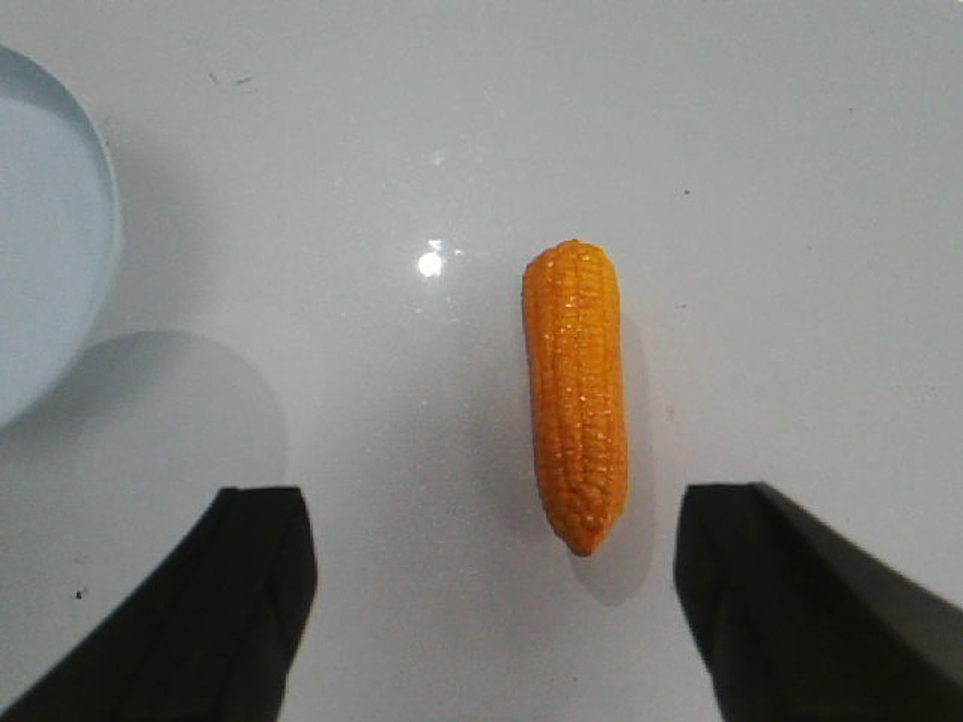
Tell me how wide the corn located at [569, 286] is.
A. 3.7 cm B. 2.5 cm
A
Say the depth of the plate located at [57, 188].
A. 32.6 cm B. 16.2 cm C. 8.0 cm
A
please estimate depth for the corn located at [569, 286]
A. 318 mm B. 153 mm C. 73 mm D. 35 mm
A
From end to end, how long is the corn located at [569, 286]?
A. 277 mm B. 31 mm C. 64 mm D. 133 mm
D
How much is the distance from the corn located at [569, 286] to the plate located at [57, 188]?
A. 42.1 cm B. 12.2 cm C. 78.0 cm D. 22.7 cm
D
